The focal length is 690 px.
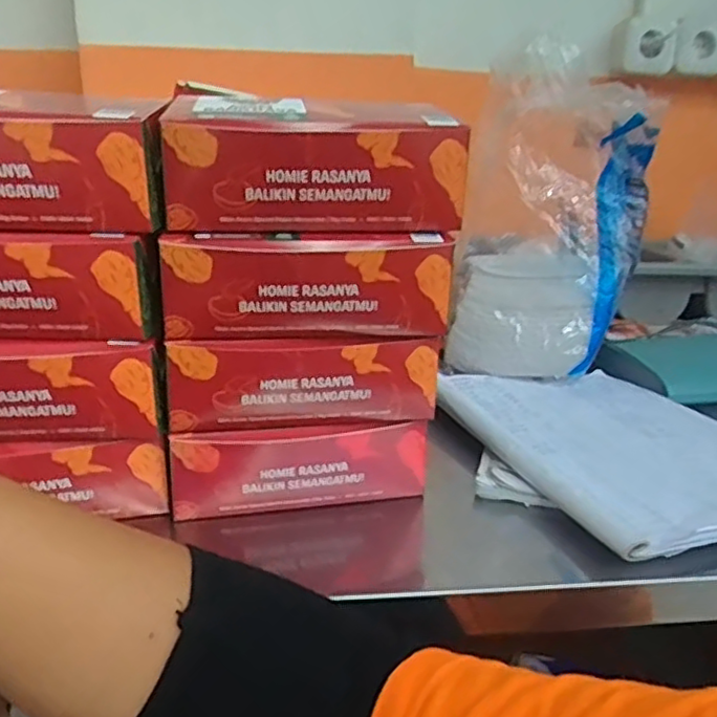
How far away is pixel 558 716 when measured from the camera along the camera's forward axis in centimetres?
27.6

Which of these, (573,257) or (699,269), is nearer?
(573,257)

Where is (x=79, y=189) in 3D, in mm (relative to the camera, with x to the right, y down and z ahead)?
(-147, -89, 364)

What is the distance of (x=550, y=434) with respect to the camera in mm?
557

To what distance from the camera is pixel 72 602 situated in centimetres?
29.1

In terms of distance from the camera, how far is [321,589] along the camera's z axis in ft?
1.56

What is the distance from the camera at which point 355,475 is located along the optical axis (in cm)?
46.3

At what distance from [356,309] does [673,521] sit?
0.779 ft

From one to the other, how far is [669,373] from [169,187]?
20.06 inches

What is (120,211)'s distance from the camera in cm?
37.4

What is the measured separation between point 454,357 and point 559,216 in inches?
6.58

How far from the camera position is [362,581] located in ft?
1.60

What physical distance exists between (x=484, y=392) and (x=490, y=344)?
0.06m

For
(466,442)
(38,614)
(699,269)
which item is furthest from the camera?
(699,269)

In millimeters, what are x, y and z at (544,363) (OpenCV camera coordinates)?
(180, 5, 670)

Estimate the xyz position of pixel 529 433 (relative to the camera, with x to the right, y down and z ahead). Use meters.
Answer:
(0.138, 0.060, 0.555)

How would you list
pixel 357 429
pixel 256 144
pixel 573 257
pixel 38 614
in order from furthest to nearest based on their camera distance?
1. pixel 573 257
2. pixel 357 429
3. pixel 256 144
4. pixel 38 614

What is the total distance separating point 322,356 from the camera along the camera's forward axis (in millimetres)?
419

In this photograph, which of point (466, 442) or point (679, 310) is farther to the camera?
point (679, 310)

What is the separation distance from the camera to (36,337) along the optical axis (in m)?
0.40

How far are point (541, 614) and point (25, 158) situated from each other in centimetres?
38.5

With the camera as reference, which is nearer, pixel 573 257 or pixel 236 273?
pixel 236 273

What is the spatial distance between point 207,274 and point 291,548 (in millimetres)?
197
